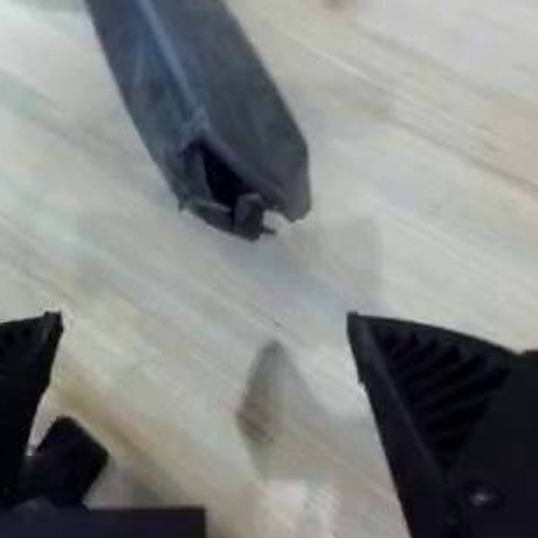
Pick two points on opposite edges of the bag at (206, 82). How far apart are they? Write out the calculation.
Actual size ≈ 8.1 cm
Edge pixels: (134, 121), (256, 56)
Size in the image = √((256 - 134)² + (121 - 56)²) = 138 px
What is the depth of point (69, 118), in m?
0.456
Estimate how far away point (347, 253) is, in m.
0.383
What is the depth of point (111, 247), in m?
0.438
